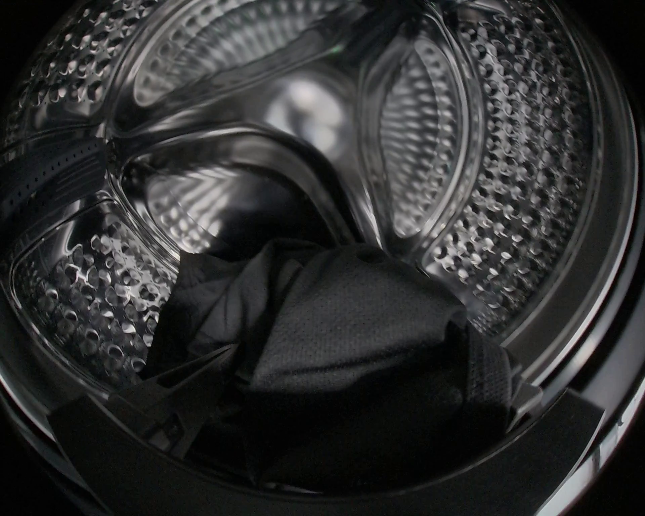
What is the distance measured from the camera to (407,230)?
249 mm

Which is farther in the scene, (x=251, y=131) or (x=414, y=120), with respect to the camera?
(x=414, y=120)

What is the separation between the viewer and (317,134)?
5.74 inches

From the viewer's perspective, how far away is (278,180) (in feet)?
0.543

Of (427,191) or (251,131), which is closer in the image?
(251,131)

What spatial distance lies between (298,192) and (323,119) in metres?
0.076

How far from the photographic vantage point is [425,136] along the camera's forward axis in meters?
0.183

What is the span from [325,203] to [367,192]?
53mm

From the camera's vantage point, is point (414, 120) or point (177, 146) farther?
point (414, 120)

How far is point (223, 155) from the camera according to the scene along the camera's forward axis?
14.6 centimetres

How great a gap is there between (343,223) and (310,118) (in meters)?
0.117

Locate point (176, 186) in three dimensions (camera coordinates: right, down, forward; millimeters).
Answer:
(-168, -81, 157)

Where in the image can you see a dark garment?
(350, 315)

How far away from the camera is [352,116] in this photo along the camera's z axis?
0.136 metres

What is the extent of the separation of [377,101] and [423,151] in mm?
105

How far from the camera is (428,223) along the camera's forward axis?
24.6 centimetres

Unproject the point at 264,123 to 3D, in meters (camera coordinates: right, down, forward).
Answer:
(-0.053, -0.125, 0.133)

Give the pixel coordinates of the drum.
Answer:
(525,168)

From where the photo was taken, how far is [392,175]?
0.187 meters
